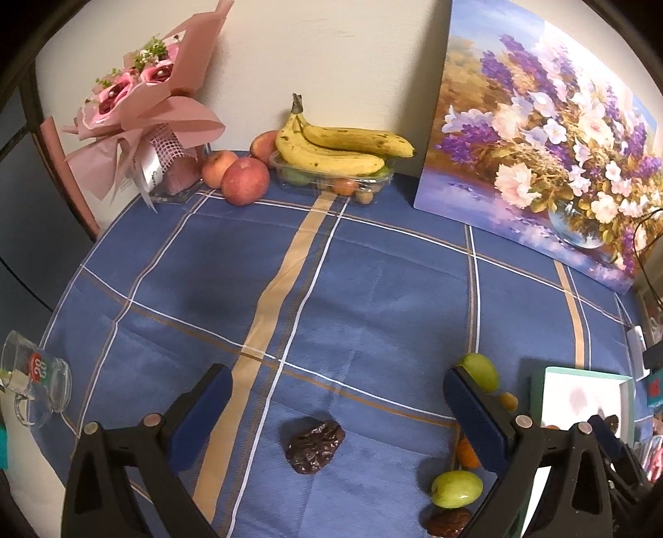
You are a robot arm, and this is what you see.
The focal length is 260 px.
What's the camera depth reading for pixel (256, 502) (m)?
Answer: 0.163 m
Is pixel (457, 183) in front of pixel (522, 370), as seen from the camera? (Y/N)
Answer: N
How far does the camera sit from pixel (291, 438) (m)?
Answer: 0.188 m
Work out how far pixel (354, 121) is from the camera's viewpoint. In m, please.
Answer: 0.361 m
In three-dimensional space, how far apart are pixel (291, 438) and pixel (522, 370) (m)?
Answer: 0.268 m
